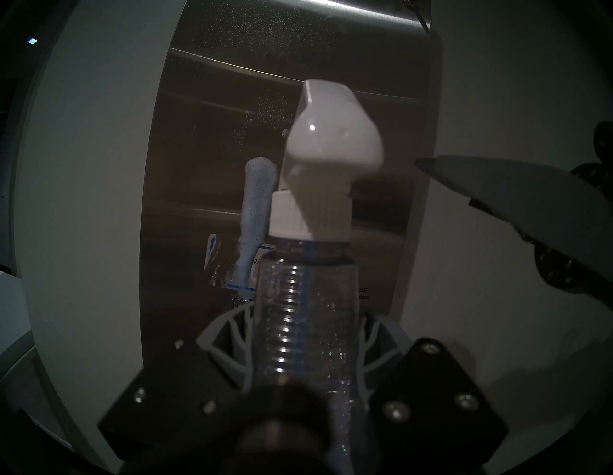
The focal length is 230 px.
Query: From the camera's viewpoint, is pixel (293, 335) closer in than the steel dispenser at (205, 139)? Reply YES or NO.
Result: YES
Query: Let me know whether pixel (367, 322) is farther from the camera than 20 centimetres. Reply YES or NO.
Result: NO
